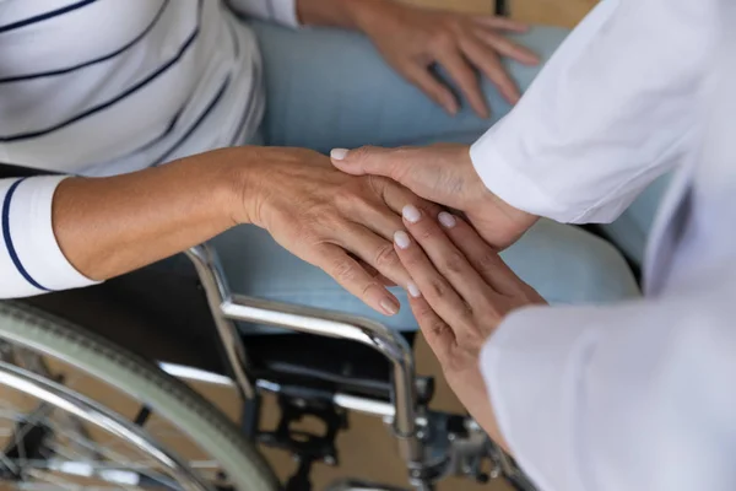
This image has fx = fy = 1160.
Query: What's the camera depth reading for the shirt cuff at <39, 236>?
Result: about 100.3 centimeters
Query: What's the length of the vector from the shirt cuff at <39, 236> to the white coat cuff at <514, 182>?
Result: about 41.2 centimeters
